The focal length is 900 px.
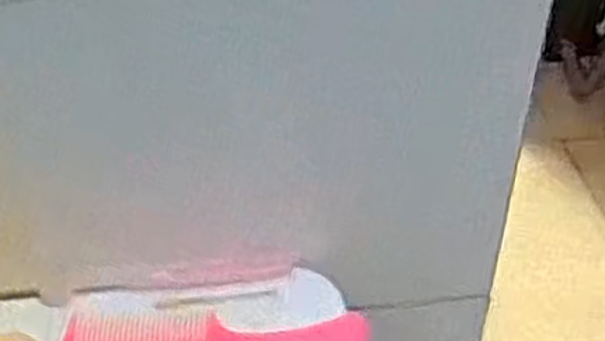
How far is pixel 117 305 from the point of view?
64.5 cm

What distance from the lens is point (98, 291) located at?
0.65 metres

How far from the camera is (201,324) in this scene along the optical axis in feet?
2.02

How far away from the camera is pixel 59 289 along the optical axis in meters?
0.66

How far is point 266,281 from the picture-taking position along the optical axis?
659 millimetres

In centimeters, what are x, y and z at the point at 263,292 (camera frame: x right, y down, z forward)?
(-2.9, 9.0, 66.0)

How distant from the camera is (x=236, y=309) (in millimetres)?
659

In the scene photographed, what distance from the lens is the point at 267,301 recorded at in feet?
2.17

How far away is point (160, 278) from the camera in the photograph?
650 mm

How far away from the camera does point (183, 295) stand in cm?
64.9

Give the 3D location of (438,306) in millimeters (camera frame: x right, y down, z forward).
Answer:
(109, 111, 743)

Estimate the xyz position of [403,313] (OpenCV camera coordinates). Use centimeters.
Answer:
(8.1, 11.7, 74.5)
